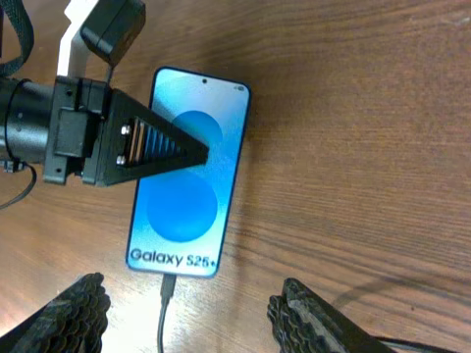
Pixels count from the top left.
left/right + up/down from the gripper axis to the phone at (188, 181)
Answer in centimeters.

It's 0.4 centimeters left and 3.4 centimeters down.

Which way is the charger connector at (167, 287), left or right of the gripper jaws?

Left for the charger connector at (167, 287).

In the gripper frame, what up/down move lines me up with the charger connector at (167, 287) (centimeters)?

Move 12.0 centimeters down.

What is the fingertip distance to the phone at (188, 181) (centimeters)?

Something like 15.0 centimeters.

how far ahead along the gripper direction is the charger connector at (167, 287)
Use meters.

0.125 meters more.

